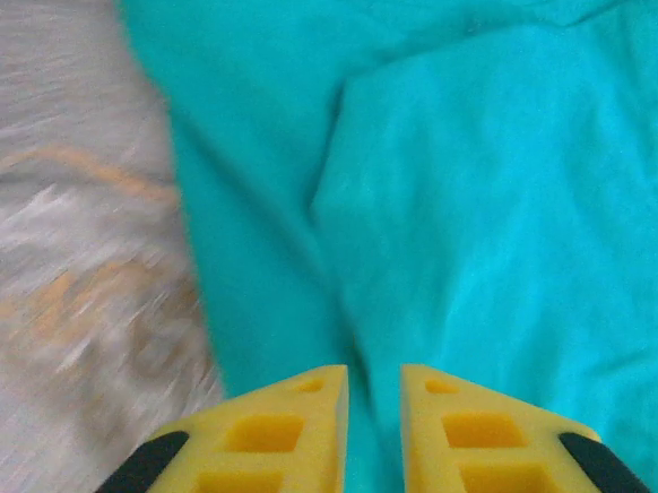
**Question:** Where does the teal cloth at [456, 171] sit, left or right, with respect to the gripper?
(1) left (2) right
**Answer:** 2

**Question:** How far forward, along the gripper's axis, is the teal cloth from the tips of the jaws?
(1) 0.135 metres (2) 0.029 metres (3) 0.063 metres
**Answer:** 3

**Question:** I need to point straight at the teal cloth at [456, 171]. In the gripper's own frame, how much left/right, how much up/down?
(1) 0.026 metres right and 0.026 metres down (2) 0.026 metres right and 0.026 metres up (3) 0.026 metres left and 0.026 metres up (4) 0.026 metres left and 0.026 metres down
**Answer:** 2

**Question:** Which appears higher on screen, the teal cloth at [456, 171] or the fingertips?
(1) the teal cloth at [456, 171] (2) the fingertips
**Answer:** 1

